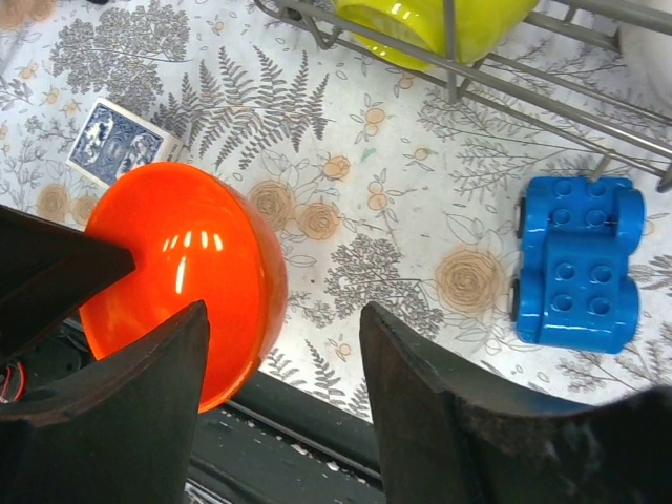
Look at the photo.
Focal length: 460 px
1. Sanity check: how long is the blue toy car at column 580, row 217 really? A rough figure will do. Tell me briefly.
About 9cm.
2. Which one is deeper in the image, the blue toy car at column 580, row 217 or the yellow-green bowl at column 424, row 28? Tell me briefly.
The blue toy car is further.
